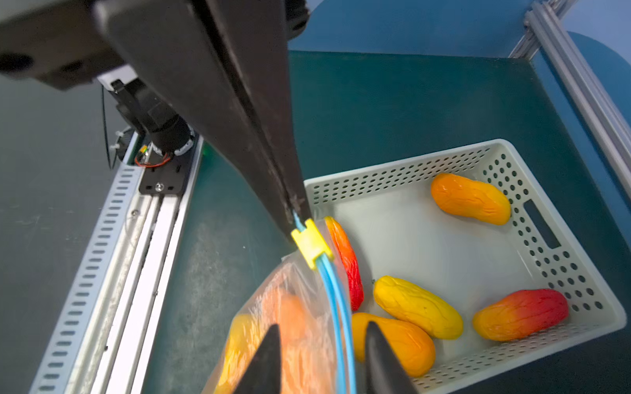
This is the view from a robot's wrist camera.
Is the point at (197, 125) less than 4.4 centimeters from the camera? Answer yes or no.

no

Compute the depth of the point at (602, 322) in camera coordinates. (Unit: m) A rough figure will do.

About 0.32 meters.

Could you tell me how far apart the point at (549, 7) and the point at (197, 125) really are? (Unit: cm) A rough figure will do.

They're about 82 centimeters apart.

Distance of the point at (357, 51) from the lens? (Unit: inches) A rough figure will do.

It's roughly 25 inches from the lens.

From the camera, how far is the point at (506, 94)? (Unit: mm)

I'd estimate 579 millimeters.

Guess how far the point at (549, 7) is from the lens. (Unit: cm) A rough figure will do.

It's 56 centimeters away.

